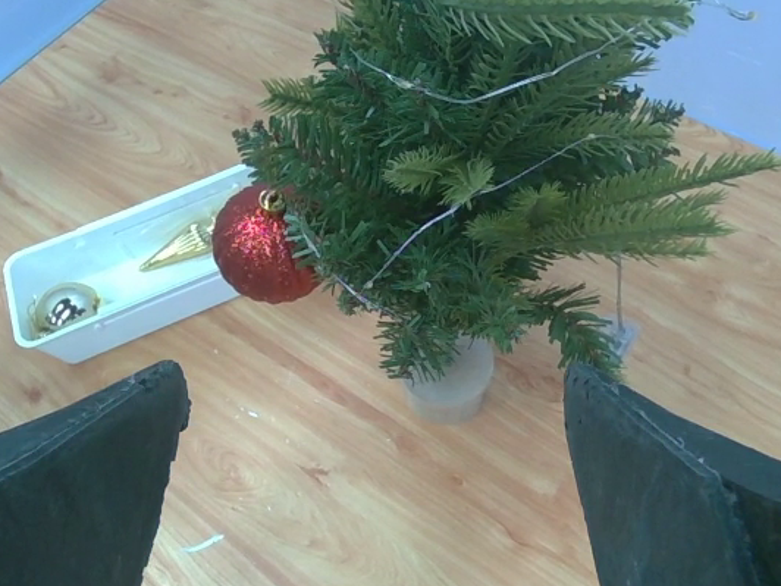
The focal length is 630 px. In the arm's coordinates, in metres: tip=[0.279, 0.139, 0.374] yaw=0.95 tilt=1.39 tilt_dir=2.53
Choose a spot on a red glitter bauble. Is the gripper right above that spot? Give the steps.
Red glitter bauble: pixel (253, 250)
Where the gripper would land: (414, 567)
Offset right in the image ~ -0.061 m
Offset up in the image ~ 0.099 m
Image right, in the arm's axes = (cos(yaw), sin(yaw)) = (cos(0.95), sin(0.95)) = (0.582, 0.813)
Image up, in the arm's axes = (-sin(yaw), cos(yaw)) = (-0.813, 0.582)
Move = offset right * image right + offset up * image up = -0.061 * (0.582, 0.813) + 0.099 * (-0.813, 0.582) = (-0.116, 0.008) m
New position = tip + move = (0.279, 0.139) + (-0.116, 0.008) = (0.163, 0.147) m
Length of the move = sqrt((-0.116)**2 + 0.008**2) = 0.116 m
Lined up (within 0.02 m)? 0.116 >= 0.02, so no
